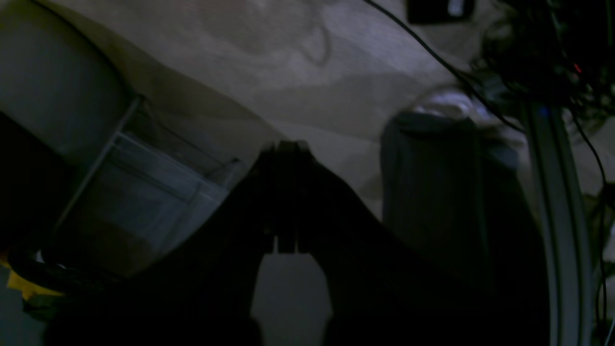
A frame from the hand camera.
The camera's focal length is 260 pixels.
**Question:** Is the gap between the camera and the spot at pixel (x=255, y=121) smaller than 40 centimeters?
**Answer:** No.

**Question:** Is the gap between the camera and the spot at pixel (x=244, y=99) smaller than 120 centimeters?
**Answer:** Yes.

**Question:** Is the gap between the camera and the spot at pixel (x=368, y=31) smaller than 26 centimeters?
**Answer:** No.

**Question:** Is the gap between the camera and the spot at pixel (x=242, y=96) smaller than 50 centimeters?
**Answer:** No.

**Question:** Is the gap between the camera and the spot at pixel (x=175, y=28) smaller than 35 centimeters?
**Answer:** No.

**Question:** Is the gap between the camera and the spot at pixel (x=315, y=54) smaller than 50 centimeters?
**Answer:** No.

